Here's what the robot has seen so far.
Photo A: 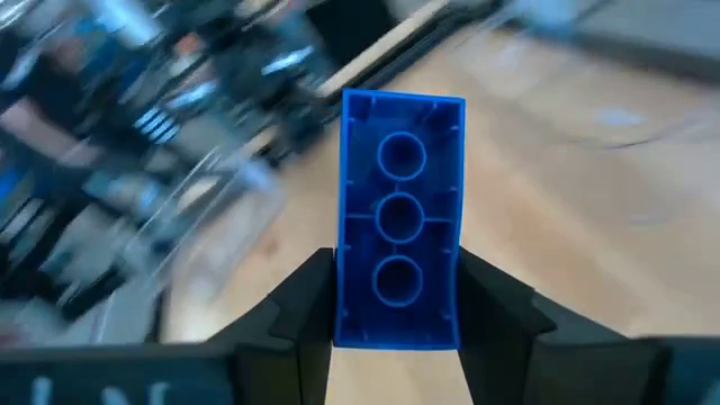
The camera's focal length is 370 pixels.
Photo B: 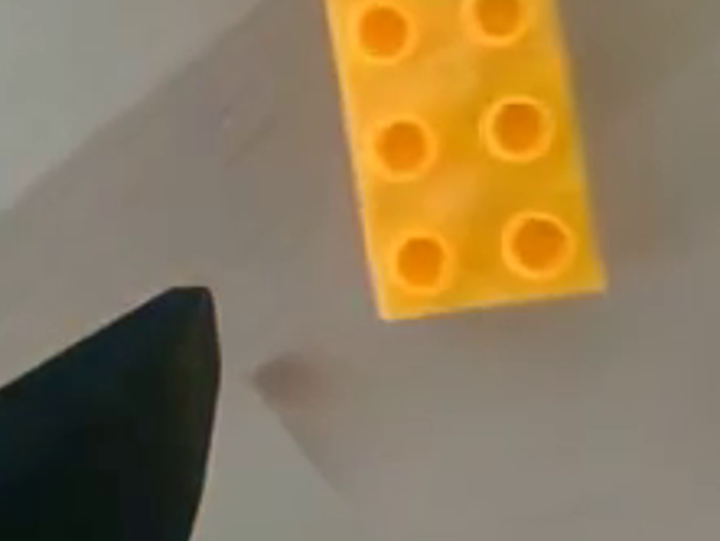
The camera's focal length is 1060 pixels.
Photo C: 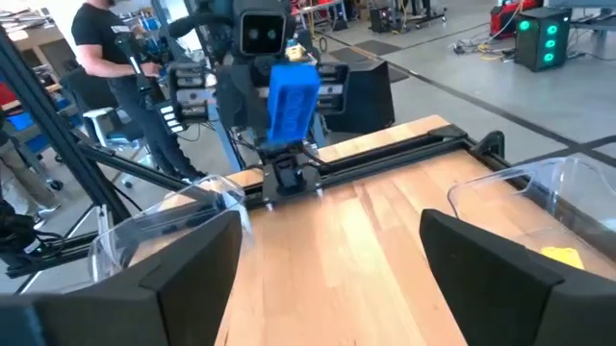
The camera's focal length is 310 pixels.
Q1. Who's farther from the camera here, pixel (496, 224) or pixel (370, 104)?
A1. pixel (370, 104)

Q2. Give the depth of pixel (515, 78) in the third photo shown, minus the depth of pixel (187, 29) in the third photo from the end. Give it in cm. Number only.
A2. 251.6

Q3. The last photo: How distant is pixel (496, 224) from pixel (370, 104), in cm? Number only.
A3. 218.7

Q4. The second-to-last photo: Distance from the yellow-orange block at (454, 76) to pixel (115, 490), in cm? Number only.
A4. 8.0

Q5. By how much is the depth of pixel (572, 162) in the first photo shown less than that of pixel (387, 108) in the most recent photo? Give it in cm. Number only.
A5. 228.6

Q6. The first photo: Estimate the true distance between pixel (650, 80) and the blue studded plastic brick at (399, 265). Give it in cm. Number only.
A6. 43.6

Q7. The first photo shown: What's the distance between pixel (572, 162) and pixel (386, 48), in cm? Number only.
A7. 50.8

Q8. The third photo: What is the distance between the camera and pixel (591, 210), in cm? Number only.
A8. 39.7

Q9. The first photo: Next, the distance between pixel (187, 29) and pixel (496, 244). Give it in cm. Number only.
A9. 47.3

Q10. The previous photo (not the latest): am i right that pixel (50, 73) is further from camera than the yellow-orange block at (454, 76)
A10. yes

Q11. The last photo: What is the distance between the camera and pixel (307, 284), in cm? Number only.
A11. 45.1

